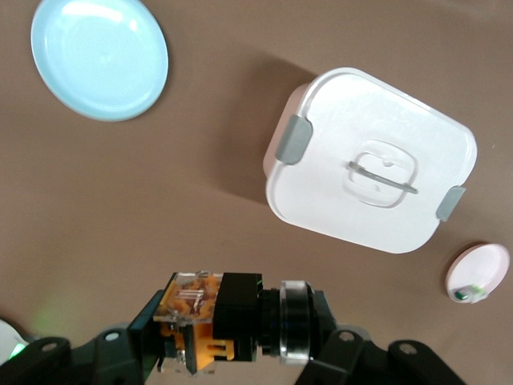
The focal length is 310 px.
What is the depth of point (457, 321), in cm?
90.9
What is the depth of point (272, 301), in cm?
13.4
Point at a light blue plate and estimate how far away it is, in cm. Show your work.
Position in the image: (100, 51)
Endpoints: (34, 60), (167, 60)
Apparent size = 167 − 34 = 133 px
Physical size ≈ 18.5 cm
Distance from the camera = focal length × physical size / apparent size = 310 × 18.5 / 133 = 43.1 cm
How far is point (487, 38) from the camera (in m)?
0.603
